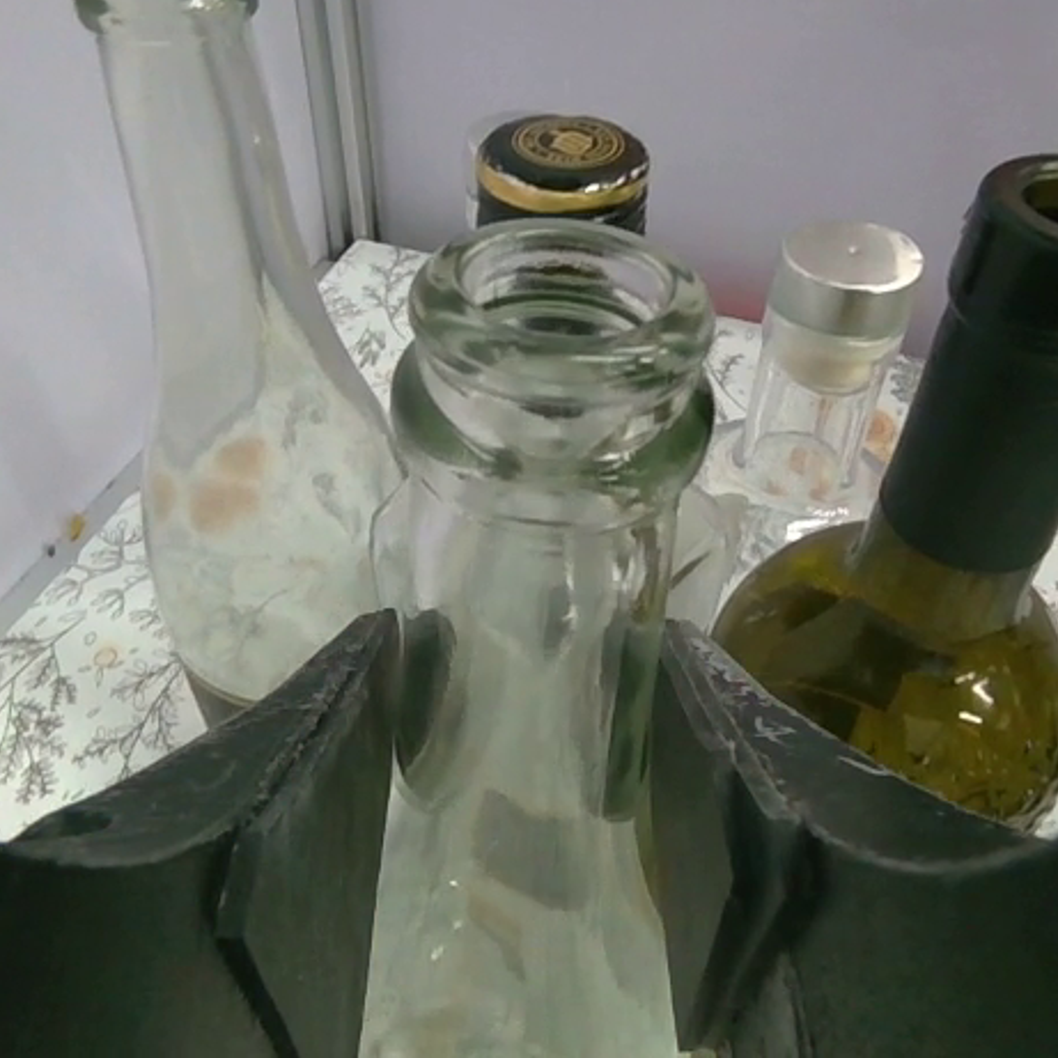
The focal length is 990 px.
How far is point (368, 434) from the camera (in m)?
0.252
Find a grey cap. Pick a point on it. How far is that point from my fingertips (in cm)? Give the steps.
Where the fingertips would meet: at (534, 642), depth ~ 14.9 cm
Grey cap: at (850, 265), depth ~ 22.3 cm
Ahead = object depth - fingertip depth = 22.3 - 14.9 = 7.4 cm
Right of the fingertips ~ 7.0 cm
Down from the fingertips ~ -7.6 cm
Total distance = sqrt(ahead**2 + right**2 + down**2) = sqrt(7.4**2 + 7.0**2 + (-7.6)**2) = 12.7 cm
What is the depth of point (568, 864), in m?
0.138
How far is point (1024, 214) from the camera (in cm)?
13.0
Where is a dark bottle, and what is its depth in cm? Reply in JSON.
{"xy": [884, 623], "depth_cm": 18.2}
